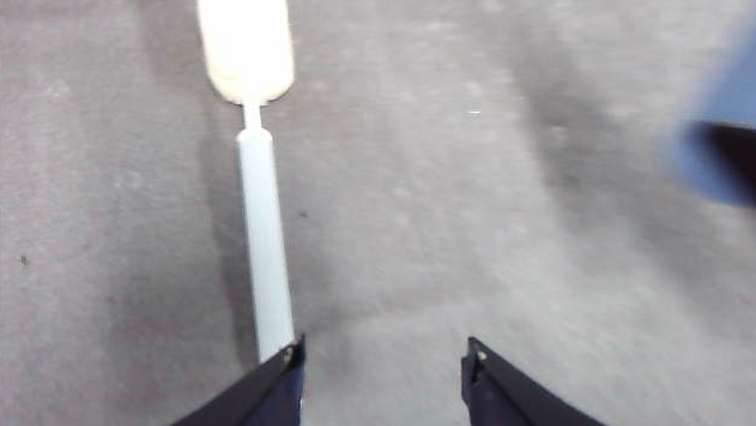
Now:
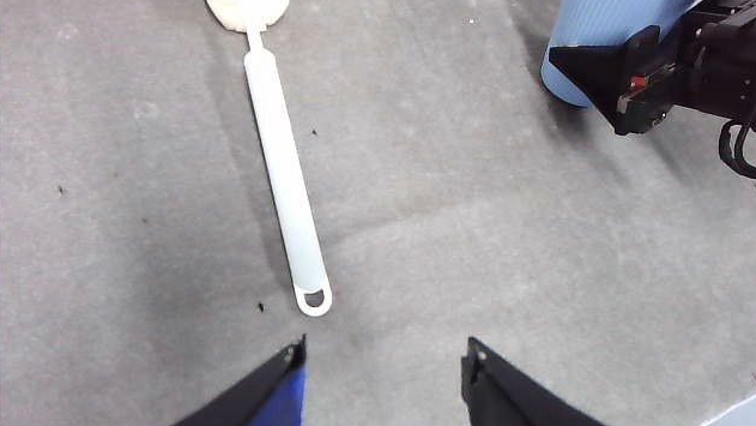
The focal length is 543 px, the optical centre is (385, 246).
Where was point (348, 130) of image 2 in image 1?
[338, 214]
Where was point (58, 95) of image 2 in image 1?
[37, 156]
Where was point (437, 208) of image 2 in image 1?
[423, 305]
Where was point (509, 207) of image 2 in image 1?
[498, 309]
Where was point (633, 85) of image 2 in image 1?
moved
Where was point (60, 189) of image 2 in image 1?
[23, 258]
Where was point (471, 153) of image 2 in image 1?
[463, 248]
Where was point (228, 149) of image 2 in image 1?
[210, 226]
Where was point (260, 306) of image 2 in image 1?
hidden
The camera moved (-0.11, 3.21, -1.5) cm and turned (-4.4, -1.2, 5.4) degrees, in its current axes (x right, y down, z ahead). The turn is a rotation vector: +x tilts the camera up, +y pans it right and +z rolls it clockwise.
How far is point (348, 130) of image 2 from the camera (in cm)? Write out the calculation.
In image 1: (338, 214)
Lens distortion: small
Without the rotation = (338, 214) rotated by (4.4, 1.2, -5.4) degrees = (344, 176)
Shift in y = 176 - 130 = 46 px
Pixels from centre = 176 - 246 = -70 px
Depth = (focal length * move down - pixels from centre * move ahead) / shift = (543 * 3.21 - (-70) * (-1.5)) / 46 = (1743.03 - 105) / 46 = 1638.03 / 46 = 35.6 cm
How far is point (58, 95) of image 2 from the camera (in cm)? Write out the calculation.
In image 1: (37, 156)
Lens distortion: small
Without the rotation = (37, 156) rotated by (4.4, 1.2, -5.4) degrees = (39, 147)
Shift in y = 147 - 95 = 52 px
Pixels from centre = 147 - 246 = -99 px
Depth = (focal length * move down - pixels from centre * move ahead) / shift = (543 * 3.21 - (-99) * (-1.5)) / 52 = (1743.03 - 148.5) / 52 = 1594.53 / 52 = 30.7 cm
